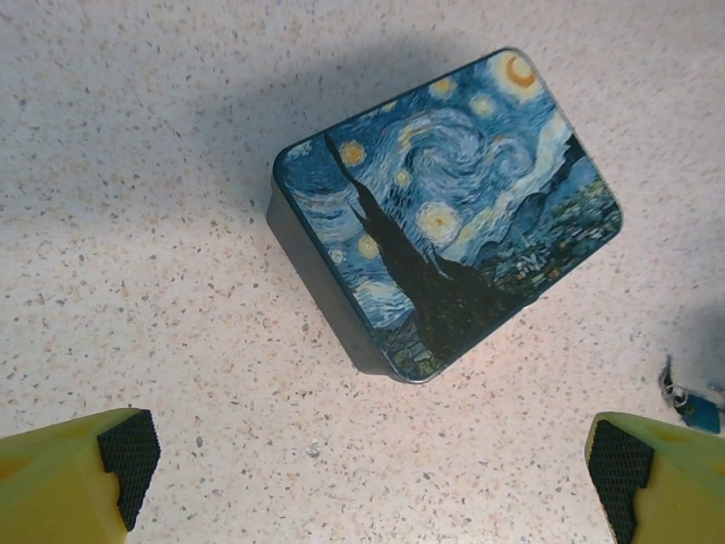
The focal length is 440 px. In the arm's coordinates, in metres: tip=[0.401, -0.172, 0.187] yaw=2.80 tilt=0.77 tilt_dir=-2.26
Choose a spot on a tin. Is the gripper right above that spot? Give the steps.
Tin: pixel (448, 215)
Where the gripper would land: (274, 398)
Gap right in the image ≈ 0.074 m
Gap up in the image ≈ 0.092 m
Image right, in the arm's axes = (cos(yaw), sin(yaw)) = (cos(2.80), sin(2.80)) = (-0.942, 0.335)
Image up, in the arm's axes = (-sin(yaw), cos(yaw)) = (-0.335, -0.942)
Move = gap right · image right + gap up · image up = 0.074 · (-0.942, 0.335) + 0.092 · (-0.335, -0.942) = (-0.101, -0.062) m
New position = tip + move = (0.401, -0.172) + (-0.101, -0.062) = (0.300, -0.234) m
Length of the move = √((-0.101)² + (-0.062)²) = 0.119 m
Lined up (within 0.02 m)? 0.119 ≥ 0.02, so no
